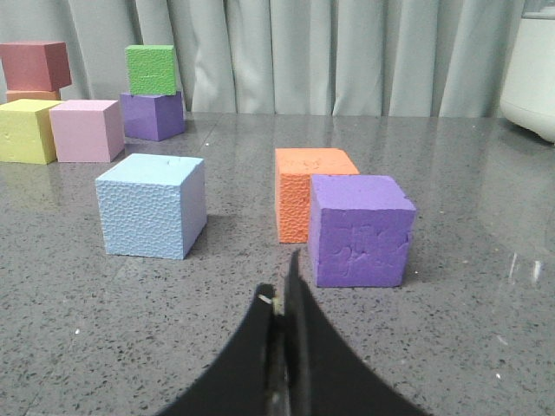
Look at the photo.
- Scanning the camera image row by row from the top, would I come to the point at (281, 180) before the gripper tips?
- yes
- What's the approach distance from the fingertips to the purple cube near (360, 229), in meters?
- 0.145 meters
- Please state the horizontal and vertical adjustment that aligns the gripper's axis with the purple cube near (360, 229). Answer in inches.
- 1.9 inches right / 1.6 inches down
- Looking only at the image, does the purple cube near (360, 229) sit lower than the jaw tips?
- no
